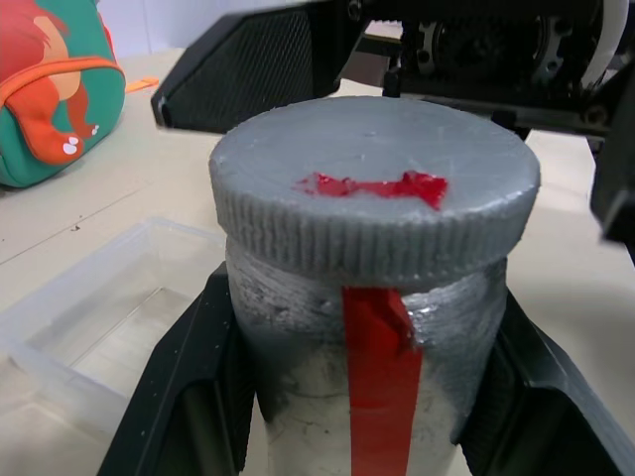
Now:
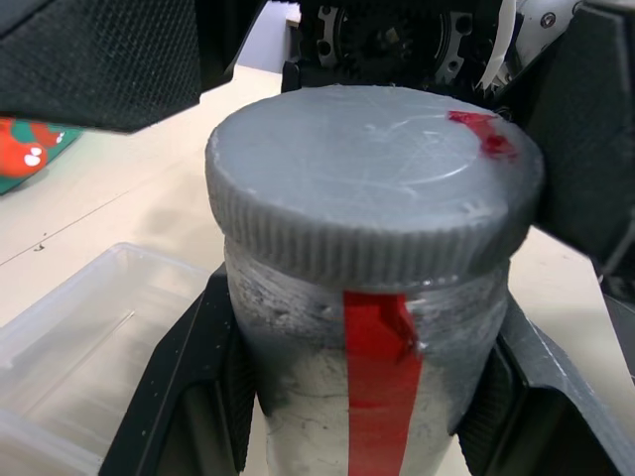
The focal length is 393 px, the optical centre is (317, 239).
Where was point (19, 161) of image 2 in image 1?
[58, 149]
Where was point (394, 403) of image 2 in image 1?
on the gripper
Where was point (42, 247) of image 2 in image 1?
[78, 228]
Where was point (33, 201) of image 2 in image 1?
[70, 188]
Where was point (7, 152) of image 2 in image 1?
[47, 140]
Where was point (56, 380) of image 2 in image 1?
[89, 343]
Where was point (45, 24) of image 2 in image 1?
moved
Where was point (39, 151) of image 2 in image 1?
[76, 140]
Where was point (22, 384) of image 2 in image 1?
[59, 346]
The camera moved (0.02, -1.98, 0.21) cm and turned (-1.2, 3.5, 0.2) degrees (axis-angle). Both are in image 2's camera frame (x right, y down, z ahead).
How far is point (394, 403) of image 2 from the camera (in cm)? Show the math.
Same point in image 1: it moves with the camera, so can't triangulate
Depth by eye ≈ 5.9 cm
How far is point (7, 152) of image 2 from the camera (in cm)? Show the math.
Same point in image 1: (47, 140)
Lens distortion: small
Corrected for the turn = (47, 140) rotated by (1.2, -3.5, -0.2) degrees = (8, 127)
Disparity in y = 127 − 152 = -25 px
Pixels from centre = 127 − 239 = -112 px
Depth = (focal length × move down − pixels from centre × move ahead) / disparity = (393 × (-1.98) − (-112) × 0.21) / (-25) = (-778.14 − (-23.52)) / (-25) = -754.62 / (-25) = 30.2 cm
